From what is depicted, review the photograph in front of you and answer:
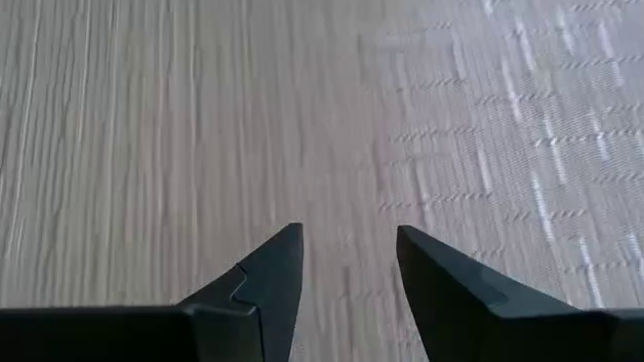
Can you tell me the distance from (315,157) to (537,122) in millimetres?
104

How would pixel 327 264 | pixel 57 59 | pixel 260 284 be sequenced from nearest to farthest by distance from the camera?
pixel 260 284
pixel 327 264
pixel 57 59

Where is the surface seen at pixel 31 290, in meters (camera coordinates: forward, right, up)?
(0.147, -0.131, -0.049)

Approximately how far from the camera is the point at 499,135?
152 mm

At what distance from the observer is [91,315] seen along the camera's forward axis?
34 mm

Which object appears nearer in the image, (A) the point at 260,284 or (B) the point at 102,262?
(A) the point at 260,284

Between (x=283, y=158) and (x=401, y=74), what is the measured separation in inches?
2.79

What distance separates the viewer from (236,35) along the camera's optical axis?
17.5cm

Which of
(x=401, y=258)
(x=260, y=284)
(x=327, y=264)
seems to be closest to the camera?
(x=260, y=284)

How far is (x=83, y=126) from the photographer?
0.17 metres

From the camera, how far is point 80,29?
182 millimetres

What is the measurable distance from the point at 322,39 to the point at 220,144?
7.4 cm

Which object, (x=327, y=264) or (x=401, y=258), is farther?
(x=327, y=264)

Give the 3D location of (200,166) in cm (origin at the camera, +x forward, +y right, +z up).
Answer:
(15.7, -5.7, 0.7)

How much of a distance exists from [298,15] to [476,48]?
92 millimetres

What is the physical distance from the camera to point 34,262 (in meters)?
0.15

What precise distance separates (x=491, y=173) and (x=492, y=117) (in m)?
0.03

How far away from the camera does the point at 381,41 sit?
0.553 ft

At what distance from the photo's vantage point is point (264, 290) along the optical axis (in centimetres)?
6.2

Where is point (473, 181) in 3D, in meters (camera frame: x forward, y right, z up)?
(0.148, 0.067, 0.000)

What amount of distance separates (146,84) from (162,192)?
0.195 feet

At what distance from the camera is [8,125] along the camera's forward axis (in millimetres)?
169

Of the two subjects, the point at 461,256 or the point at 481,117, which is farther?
the point at 481,117
